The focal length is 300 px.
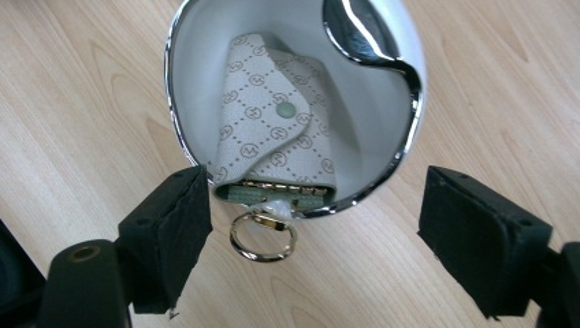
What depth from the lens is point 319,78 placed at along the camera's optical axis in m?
0.196

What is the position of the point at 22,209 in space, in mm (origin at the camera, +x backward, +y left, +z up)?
(-220, 198, -34)

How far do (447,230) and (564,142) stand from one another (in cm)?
25.5

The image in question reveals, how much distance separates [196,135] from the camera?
0.167m

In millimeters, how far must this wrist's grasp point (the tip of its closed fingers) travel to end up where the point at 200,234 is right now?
45

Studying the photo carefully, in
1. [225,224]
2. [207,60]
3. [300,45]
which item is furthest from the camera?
[225,224]

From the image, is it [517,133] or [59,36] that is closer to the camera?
[59,36]

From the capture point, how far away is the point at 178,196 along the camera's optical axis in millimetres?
77

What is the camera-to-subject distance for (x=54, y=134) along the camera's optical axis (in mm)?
222

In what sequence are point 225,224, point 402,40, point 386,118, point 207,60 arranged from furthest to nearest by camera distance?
point 225,224, point 207,60, point 386,118, point 402,40

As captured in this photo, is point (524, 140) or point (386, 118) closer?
point (386, 118)

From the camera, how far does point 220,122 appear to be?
15.7 centimetres

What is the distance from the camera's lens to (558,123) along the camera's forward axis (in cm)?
25.1

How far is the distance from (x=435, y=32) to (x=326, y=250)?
0.663ft

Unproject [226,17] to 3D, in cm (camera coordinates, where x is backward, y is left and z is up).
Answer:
(-17.6, 3.7, 8.7)

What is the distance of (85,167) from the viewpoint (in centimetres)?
22.3

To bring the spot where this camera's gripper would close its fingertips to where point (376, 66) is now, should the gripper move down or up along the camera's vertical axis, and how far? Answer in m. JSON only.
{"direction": "up", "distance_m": 0.046}

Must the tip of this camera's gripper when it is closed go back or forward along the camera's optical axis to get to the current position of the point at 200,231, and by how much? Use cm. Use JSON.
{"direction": "back", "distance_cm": 2.3}

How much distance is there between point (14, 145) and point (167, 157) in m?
0.112

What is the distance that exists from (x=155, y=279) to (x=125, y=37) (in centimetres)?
22.3

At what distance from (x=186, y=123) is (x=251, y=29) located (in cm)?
7.7

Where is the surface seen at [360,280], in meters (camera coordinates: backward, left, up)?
(-0.235, -0.056, -0.093)

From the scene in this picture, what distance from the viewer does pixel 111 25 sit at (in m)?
0.225

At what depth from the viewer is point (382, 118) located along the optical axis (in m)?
0.150

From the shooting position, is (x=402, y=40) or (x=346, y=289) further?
(x=346, y=289)

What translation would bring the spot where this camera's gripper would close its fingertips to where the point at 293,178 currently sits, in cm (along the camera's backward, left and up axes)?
(-3.5, 0.7, -0.1)

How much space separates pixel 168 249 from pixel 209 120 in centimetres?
11.7
